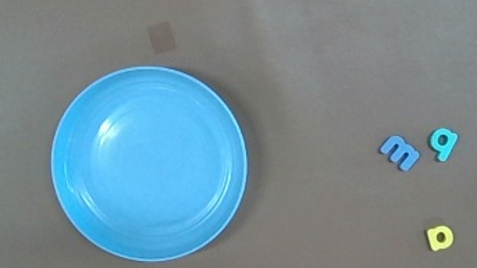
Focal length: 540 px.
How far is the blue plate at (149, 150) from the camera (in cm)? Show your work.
Actual span ≈ 19.7 cm
Opposite edges: (52, 163), (246, 163)
Span in the image = 246 - 52 = 194 px
Depth = focal length * actual span / span in the image = 540 * 19.7 / 194 = 54.8 cm
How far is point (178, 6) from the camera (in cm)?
55.6
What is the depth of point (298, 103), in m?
0.562
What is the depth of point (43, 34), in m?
0.560
